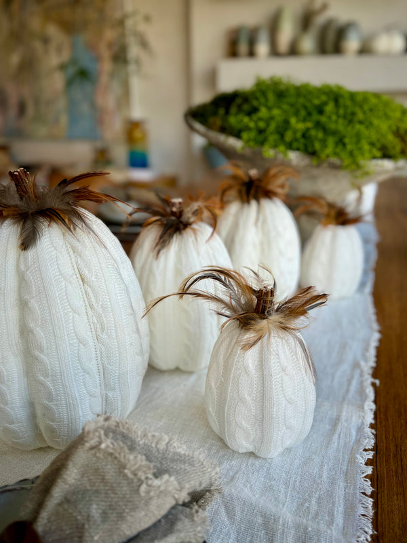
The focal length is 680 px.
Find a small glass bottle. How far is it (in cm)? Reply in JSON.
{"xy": [138, 144], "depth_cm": 257.1}
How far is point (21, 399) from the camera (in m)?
0.545
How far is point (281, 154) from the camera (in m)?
0.913
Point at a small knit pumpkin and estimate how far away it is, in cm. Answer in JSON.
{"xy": [256, 362], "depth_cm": 53.7}
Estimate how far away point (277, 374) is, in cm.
53.6
